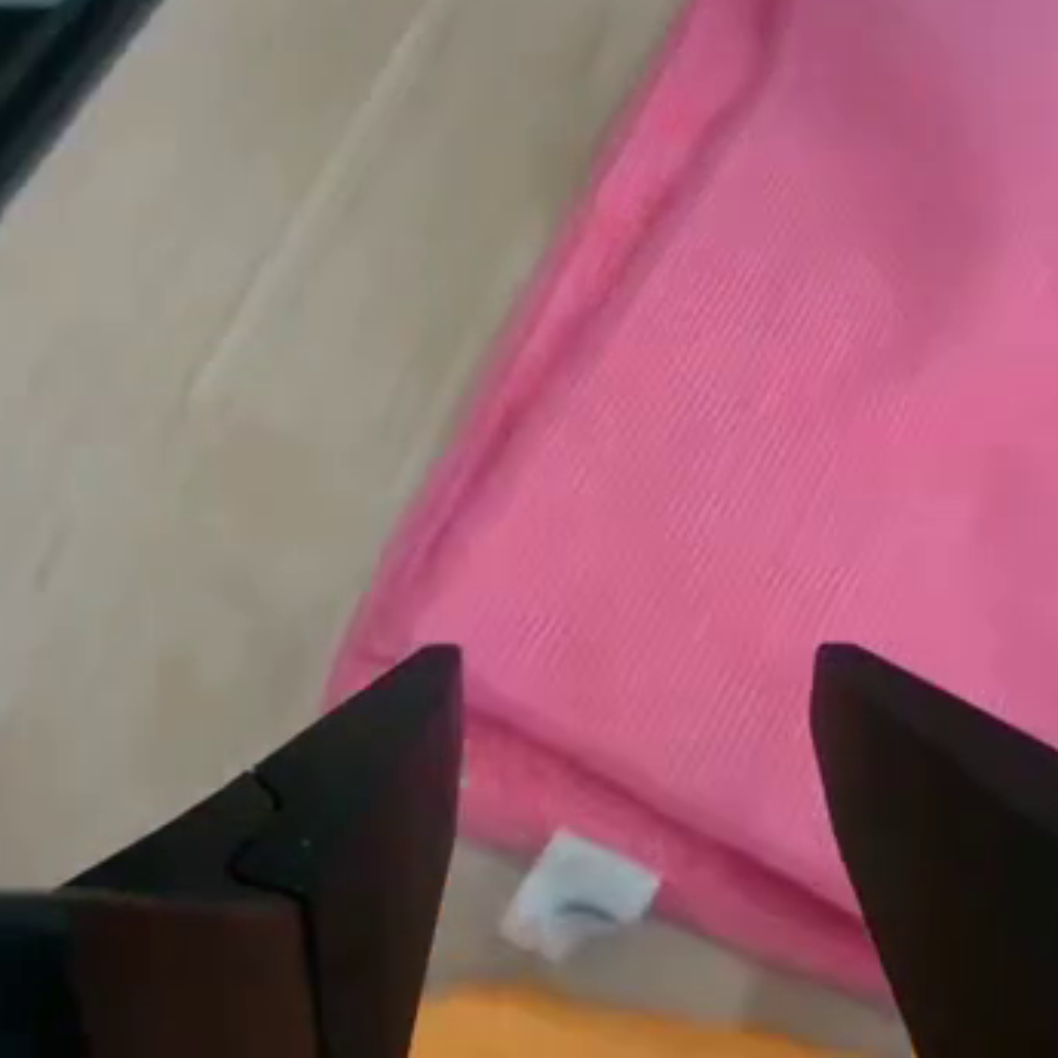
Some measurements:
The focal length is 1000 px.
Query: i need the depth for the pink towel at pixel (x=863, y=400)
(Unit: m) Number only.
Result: 0.215
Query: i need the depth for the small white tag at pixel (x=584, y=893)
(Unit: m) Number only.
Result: 0.172
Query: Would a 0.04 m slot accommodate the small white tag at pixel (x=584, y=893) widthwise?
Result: Yep.
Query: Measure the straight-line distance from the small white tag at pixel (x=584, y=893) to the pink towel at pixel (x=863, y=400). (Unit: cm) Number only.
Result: 11.7
